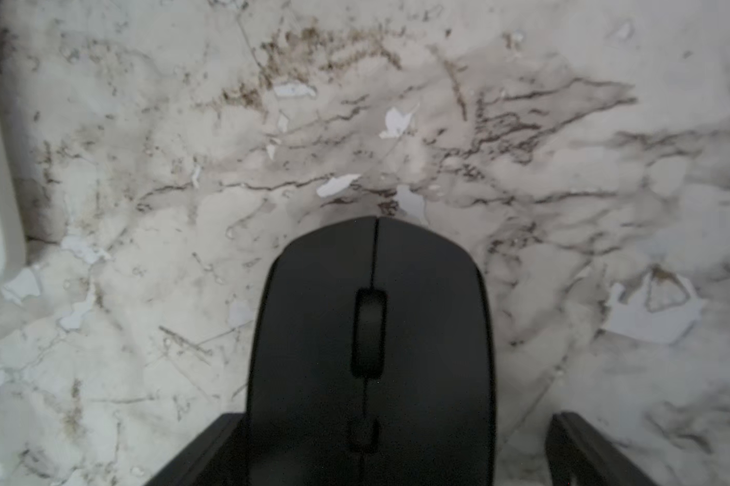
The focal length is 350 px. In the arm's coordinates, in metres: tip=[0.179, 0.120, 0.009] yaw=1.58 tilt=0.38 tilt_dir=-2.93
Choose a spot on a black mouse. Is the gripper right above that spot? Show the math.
Black mouse: at (367, 361)
Spot straight below the gripper: (407, 440)
Offset right in the picture ≈ -0.009 m
Offset up in the picture ≈ 0.026 m
Picture right, in the arm's axes = (cos(yaw), sin(yaw)) = (cos(1.58), sin(1.58)) = (-0.009, 1.000)
Picture up, in the arm's axes = (-sin(yaw), cos(yaw)) = (-1.000, -0.009)
Move = offset right · picture right + offset up · picture up = -0.009 · (-0.009, 1.000) + 0.026 · (-1.000, -0.009) = (-0.026, -0.009) m
Target = tip + move = (0.179, 0.120) + (-0.026, -0.009) = (0.153, 0.111) m
Distance to move = √((-0.026)² + (-0.009)²) = 0.028 m
Lined up (within 0.02 m)? 0.028 ≥ 0.02, so no
